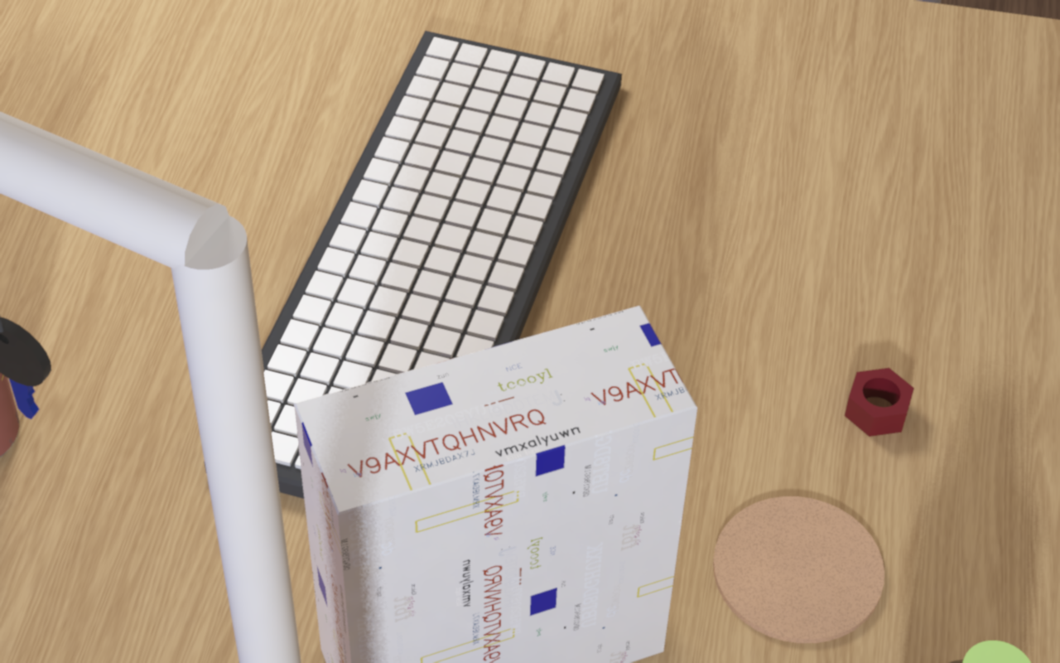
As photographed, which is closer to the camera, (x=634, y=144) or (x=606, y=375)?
(x=606, y=375)

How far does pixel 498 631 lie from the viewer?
900 millimetres

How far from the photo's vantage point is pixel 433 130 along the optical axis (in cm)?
118.8

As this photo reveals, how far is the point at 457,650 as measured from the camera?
2.952 feet

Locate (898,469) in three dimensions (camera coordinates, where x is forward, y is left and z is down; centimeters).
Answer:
(105.2, -19.6, 7.4)

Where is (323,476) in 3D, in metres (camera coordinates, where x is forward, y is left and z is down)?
(0.799, 0.084, 0.059)

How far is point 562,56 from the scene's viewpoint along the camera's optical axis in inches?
49.57

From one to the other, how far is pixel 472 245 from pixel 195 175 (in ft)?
0.598

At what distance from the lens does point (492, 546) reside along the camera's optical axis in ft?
2.777

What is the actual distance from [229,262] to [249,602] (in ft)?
0.500

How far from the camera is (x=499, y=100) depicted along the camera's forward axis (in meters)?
1.211

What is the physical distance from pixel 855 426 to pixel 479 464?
33.1 cm

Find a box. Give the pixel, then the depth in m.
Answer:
(502,502), 0.824 m

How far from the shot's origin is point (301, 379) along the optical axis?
1.061 metres

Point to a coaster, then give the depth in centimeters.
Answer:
(798,569), 100.4 centimeters

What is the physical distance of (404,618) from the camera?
2.830 ft

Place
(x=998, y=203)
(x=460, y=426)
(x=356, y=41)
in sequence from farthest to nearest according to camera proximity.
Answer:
(x=356, y=41) > (x=998, y=203) > (x=460, y=426)

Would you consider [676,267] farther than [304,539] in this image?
Yes

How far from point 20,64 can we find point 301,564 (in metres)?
0.426
